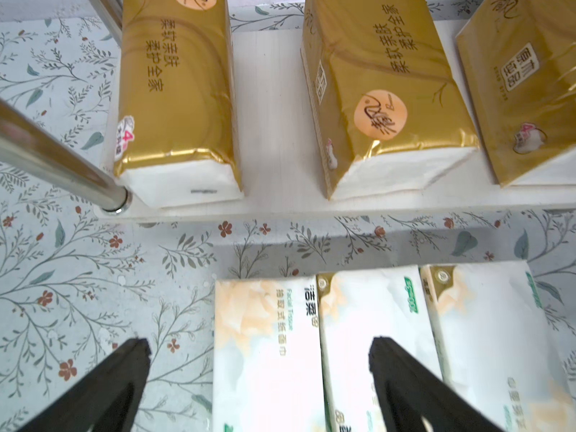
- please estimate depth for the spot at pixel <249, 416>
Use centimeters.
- About 17.7 centimeters from the camera.
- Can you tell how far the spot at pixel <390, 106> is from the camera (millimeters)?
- 152 millimeters or so.
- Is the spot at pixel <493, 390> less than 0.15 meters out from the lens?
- no
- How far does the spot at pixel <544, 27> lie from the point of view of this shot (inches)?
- Roughly 7.4 inches.
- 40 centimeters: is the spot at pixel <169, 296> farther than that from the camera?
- no
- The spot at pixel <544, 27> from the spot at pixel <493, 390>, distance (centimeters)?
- roughly 24.5 centimeters
